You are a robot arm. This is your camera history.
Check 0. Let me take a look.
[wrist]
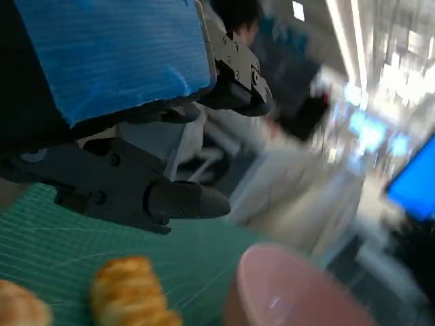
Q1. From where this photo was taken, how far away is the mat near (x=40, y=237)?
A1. Roughly 290 mm.

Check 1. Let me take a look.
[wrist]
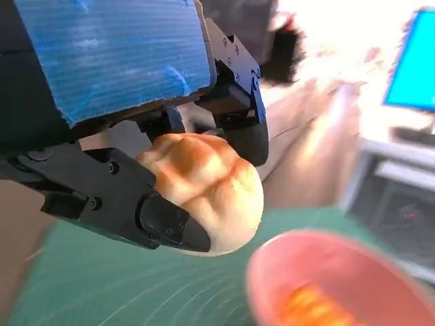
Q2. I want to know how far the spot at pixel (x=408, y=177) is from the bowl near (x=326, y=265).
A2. Roughly 867 mm.

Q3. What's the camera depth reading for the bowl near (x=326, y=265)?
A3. Roughly 333 mm.

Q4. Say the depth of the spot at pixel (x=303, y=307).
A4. Roughly 281 mm.

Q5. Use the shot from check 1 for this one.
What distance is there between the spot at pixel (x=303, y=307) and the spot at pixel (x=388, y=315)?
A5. Roughly 93 mm.

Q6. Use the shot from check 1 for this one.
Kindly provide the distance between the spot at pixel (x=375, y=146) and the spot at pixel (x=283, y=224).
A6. Roughly 666 mm.

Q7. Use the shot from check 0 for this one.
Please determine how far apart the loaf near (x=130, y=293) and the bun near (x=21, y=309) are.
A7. Roughly 83 mm.

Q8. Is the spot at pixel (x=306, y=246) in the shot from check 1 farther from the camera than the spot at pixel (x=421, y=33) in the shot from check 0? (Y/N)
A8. N.

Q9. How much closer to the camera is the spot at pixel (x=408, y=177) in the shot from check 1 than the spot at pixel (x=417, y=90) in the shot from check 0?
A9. 2515 mm.

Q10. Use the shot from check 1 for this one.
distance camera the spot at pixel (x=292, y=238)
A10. Roughly 331 mm.

